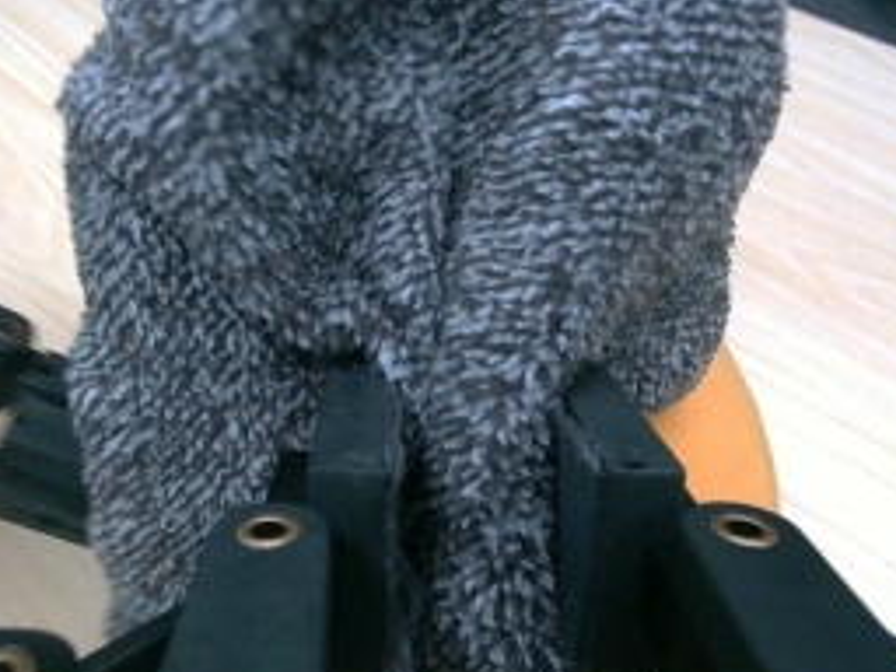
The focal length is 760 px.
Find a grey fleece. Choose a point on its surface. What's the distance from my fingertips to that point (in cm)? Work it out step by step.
Where the fingertips would meet: pixel (454, 404), depth ≈ 11.2 cm
Grey fleece: pixel (425, 166), depth ≈ 8.7 cm
Ahead = object depth − fingertip depth = 8.7 − 11.2 = -2.5 cm
Right of the fingertips ≈ -0.5 cm
Down from the fingertips ≈ -2.9 cm
Straight-line distance = √(ahead² + right² + down²) = √((-2.5)² + (-0.5)² + (-2.9)²) = 3.9 cm
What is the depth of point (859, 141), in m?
0.337
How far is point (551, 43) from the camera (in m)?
0.082
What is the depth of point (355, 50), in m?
0.084
